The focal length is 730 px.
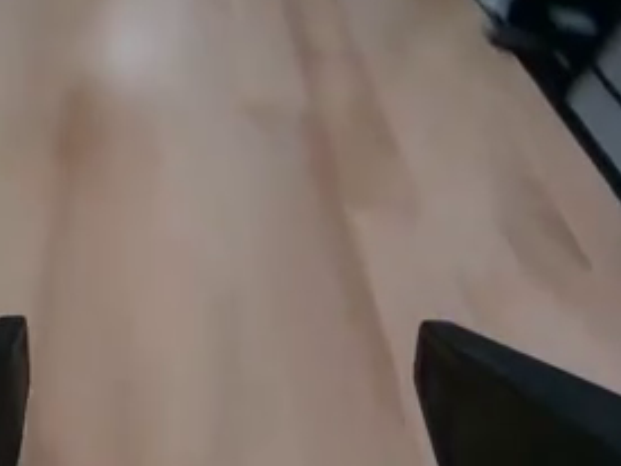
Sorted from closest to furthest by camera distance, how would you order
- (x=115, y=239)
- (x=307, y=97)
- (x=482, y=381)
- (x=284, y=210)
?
1. (x=482, y=381)
2. (x=115, y=239)
3. (x=284, y=210)
4. (x=307, y=97)

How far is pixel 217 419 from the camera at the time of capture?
24.2 centimetres

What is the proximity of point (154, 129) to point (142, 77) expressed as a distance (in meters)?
0.047

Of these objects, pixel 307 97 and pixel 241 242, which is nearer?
pixel 241 242

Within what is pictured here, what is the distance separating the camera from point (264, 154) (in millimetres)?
370

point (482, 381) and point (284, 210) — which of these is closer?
point (482, 381)

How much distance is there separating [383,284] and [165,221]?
0.100 meters

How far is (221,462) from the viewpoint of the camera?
231 mm

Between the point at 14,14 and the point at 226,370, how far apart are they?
243 mm

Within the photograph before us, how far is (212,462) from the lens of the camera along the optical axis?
22.9cm

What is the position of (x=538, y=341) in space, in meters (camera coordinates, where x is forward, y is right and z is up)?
(0.348, 0.099, -0.048)

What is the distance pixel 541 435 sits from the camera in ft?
0.283

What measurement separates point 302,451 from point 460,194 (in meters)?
0.210

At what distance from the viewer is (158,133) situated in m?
0.347

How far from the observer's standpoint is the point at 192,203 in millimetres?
319

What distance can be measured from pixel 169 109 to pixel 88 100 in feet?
0.138

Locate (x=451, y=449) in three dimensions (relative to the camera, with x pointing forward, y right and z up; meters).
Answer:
(0.103, 0.018, -0.029)

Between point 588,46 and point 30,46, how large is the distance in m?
0.650

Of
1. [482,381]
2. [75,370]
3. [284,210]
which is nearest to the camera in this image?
[482,381]

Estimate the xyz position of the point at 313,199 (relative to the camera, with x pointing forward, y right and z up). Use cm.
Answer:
(35.8, 0.0, 1.6)

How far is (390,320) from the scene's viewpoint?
12.45 inches

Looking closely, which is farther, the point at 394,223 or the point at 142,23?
the point at 142,23

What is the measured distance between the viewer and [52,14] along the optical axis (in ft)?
1.283
